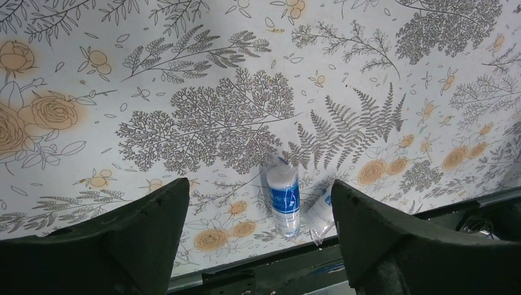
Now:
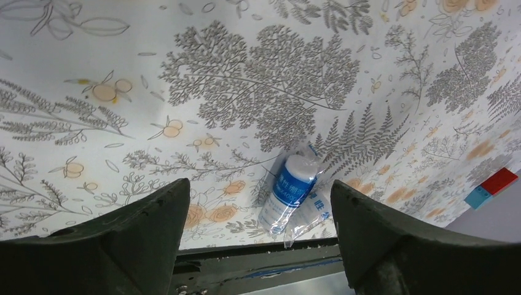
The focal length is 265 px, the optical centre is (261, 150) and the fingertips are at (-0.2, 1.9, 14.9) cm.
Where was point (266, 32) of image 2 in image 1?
[176, 98]
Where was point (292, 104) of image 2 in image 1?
[240, 132]
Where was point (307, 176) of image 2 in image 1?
[284, 185]
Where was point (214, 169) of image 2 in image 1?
[208, 200]
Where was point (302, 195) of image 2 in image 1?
[291, 202]
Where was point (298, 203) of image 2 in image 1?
[294, 209]
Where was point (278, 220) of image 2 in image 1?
[288, 226]
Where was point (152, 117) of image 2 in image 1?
[136, 183]
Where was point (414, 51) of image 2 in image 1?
[341, 34]
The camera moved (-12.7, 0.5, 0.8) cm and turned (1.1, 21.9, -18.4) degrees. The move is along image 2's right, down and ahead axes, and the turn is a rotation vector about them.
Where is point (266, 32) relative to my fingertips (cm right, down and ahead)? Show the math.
Same point in image 1: (176, 98)
Lens distortion: small
With the camera's turn undone = (176, 98) rotated by (-1.1, -21.9, 18.4) degrees = (72, 45)
Shift in x = 72 - 266 = -194 px
Pixels from centre = 72 - 261 = -189 px
Depth = (focal length * move right - pixels from centre * move ahead) / shift = (265 * (-12.7) - (-189) * 0.8) / (-194) = (-3365.5 - (-151.2)) / (-194) = -3214.3 / (-194) = 16.6 cm
Right of the camera = (x - centre x) * depth / focal length = (266 - 261) * 16.6 / 265 = 0.3 cm
Down from the camera = (y - centre y) * depth / focal length = (32 - 150) * 16.6 / 265 = -7.4 cm
Offset = (right, down, depth) - fingertips = (0.3, -7.4, 16.6) - (-0.2, 1.9, 14.9) = (0.5, -9.3, 1.7) cm
Between the fingers? no
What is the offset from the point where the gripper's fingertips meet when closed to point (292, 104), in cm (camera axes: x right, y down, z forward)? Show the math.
Same point in image 1: (240, 132)
Lens distortion: small
With the camera's turn undone = (240, 132) rotated by (-1.1, -21.9, 18.4) degrees = (138, 112)
Shift in x = 138 - 292 = -154 px
Pixels from centre = 138 - 261 = -123 px
Depth = (focal length * move right - pixels from centre * move ahead) / shift = (265 * (-12.7) - (-123) * 0.8) / (-154) = (-3365.5 - (-98.4)) / (-154) = -3267.1 / (-154) = 21.2 cm
Right of the camera = (x - centre x) * depth / focal length = (292 - 261) * 21.2 / 265 = 2.5 cm
Down from the camera = (y - centre y) * depth / focal length = (104 - 150) * 21.2 / 265 = -3.7 cm
Offset = (right, down, depth) - fingertips = (2.5, -3.7, 21.2) - (-0.2, 1.9, 14.9) = (2.7, -5.6, 6.3) cm
Between the fingers? no
